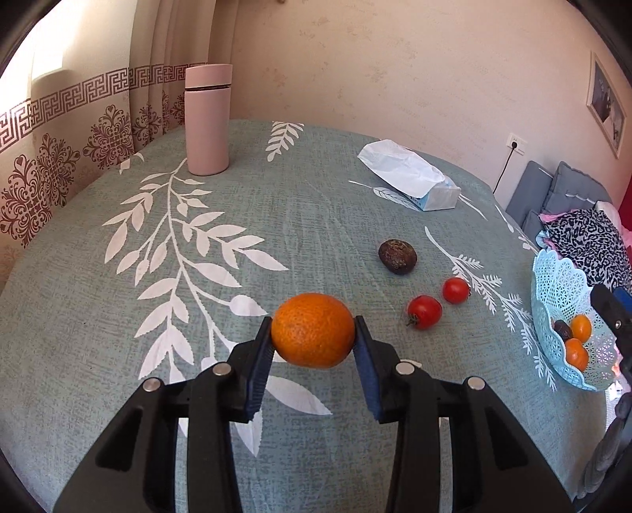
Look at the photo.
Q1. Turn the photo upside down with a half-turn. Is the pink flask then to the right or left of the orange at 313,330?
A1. right

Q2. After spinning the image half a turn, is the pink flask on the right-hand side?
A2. yes

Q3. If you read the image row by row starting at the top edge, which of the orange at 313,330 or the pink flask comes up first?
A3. the pink flask

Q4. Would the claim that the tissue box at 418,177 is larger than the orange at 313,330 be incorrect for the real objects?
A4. no

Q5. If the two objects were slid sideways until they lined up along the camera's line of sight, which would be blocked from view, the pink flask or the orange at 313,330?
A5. the pink flask

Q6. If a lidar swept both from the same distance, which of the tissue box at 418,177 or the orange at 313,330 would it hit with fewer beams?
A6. the orange

